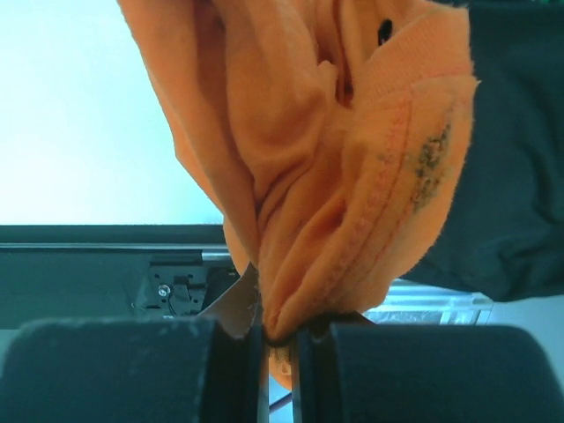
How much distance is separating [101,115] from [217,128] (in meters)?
0.261

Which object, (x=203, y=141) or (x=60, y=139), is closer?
(x=203, y=141)

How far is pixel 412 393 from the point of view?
2.9 centimetres

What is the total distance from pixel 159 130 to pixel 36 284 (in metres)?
0.269

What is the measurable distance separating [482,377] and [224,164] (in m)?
0.090

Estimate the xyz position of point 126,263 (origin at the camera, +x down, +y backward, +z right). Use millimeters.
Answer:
(55, -397, -182)

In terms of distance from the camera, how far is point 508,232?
0.241 metres

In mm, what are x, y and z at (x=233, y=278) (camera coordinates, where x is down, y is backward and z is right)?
(68, -375, -54)

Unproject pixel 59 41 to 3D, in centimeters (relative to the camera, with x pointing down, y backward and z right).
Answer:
(-14.5, -28.3, -18.6)

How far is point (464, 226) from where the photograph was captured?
25.0cm

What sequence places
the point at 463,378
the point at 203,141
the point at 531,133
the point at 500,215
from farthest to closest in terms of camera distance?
the point at 500,215
the point at 531,133
the point at 203,141
the point at 463,378

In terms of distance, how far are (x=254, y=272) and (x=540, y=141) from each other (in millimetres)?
198

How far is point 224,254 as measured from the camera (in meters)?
0.387

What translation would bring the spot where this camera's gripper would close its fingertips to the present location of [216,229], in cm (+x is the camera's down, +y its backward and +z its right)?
(-0.3, -22.3, -7.1)

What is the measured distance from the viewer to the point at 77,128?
31.9cm

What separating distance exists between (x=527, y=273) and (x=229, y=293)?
25.7cm

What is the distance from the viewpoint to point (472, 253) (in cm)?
26.2

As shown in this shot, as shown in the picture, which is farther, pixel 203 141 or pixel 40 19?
pixel 40 19

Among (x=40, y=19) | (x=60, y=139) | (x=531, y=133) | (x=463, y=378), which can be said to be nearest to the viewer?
(x=463, y=378)

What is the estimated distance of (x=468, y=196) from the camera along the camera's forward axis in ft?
0.775

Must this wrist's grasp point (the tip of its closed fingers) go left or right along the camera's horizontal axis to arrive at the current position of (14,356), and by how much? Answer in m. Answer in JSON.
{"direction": "left", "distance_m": 0.024}

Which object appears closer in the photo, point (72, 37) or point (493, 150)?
point (493, 150)

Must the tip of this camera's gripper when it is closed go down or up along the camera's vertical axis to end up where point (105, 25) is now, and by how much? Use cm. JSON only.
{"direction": "up", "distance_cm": 17.2}

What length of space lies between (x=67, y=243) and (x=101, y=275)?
5.3cm

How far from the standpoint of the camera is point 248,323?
7.3 centimetres

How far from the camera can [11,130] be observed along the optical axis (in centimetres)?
32.3

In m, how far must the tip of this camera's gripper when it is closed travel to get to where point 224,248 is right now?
0.244
